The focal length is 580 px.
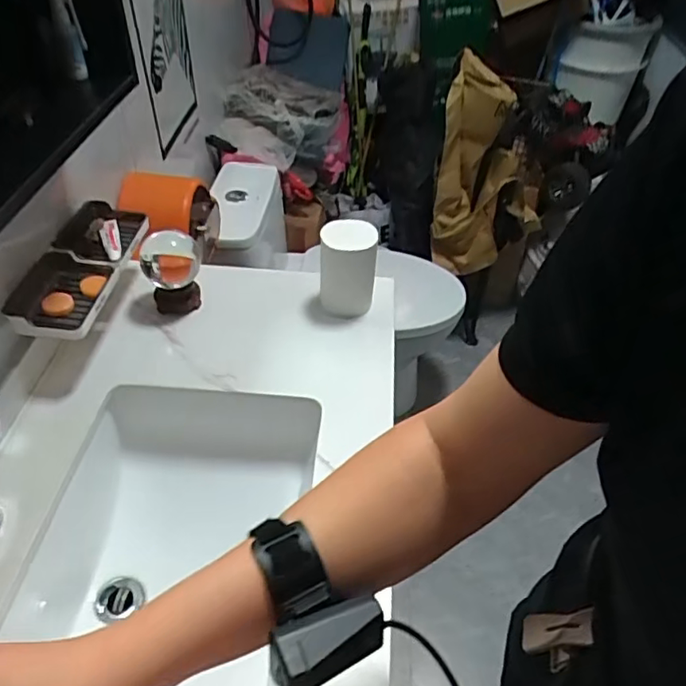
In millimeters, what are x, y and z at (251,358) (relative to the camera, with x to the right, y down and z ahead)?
(-132, 22, 839)

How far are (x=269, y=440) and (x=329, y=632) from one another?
515mm

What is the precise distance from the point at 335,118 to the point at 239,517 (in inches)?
49.78

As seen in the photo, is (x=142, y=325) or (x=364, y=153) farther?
(x=364, y=153)

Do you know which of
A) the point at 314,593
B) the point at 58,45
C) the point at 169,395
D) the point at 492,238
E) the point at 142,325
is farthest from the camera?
the point at 492,238

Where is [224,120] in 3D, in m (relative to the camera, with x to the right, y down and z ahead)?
(-0.302, -0.568, 1.487)

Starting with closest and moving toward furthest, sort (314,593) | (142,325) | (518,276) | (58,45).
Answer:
(314,593) < (58,45) < (142,325) < (518,276)

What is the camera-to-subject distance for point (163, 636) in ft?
1.072

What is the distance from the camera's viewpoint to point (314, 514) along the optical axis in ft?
1.242

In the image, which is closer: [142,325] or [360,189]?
[142,325]

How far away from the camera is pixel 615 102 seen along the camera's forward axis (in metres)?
1.809

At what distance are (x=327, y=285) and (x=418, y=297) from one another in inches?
28.15

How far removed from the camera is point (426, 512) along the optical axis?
0.383 meters

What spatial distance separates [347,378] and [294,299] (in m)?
0.196

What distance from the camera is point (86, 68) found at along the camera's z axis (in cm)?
69.4

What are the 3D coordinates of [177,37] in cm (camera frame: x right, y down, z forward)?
(-31.5, -58.2, 111.0)

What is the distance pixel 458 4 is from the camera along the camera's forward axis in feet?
5.383

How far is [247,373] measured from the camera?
81.9cm

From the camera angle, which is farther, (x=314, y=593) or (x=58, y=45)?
(x=58, y=45)

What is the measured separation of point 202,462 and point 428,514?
509mm

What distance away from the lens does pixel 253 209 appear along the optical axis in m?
1.451

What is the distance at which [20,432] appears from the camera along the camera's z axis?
733mm

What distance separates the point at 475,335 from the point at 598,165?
0.646 m
